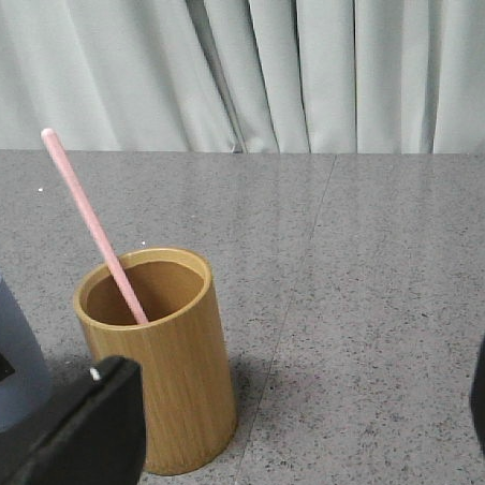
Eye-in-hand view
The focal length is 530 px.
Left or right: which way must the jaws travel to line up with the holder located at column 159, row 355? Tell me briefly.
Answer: I'm going with left.
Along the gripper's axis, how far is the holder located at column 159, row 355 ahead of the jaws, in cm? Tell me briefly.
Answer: I'd say 16.0 centimeters.
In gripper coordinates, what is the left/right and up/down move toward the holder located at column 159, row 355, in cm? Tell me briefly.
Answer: Move the gripper 8.0 centimeters left and 9.3 centimeters down.
